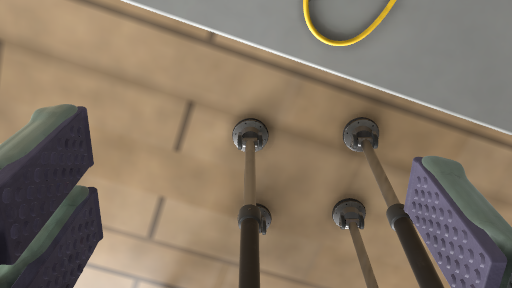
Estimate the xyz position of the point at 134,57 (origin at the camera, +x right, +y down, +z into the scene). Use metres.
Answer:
(-0.309, -0.220, 1.185)

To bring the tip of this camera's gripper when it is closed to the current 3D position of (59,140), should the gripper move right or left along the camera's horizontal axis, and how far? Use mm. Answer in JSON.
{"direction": "left", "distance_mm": 47}

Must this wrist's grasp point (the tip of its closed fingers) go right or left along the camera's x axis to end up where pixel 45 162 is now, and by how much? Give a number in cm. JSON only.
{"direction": "left", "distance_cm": 4.7}

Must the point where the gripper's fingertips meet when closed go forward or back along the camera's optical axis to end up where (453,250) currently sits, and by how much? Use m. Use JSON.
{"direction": "back", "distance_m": 0.021}

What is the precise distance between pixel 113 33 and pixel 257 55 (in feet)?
1.189

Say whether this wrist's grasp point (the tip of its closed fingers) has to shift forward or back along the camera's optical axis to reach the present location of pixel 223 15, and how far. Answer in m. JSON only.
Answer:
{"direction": "forward", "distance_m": 0.227}

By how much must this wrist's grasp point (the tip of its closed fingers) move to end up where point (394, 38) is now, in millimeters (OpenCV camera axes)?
(110, -97, 234)

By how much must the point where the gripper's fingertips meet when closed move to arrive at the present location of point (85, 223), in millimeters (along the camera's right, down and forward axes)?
(-48, 8, 2)

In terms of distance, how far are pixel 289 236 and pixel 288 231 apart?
0.019 meters

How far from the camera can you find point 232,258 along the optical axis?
144.8 cm

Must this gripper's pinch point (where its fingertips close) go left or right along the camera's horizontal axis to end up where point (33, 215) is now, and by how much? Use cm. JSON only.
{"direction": "left", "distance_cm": 4.8}

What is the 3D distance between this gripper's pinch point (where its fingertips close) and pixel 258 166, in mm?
1183

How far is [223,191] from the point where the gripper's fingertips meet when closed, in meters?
1.226

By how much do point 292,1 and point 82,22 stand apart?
0.935 m

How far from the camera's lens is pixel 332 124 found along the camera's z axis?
126.0cm

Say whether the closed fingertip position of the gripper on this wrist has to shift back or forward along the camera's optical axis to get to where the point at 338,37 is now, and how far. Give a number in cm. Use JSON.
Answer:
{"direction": "forward", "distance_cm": 23.4}

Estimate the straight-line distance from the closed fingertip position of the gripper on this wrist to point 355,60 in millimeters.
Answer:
267

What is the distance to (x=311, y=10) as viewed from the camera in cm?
35.7

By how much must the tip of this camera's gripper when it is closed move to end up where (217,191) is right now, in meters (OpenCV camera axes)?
(-0.110, 0.123, 1.216)

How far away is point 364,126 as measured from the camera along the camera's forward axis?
48.58 inches
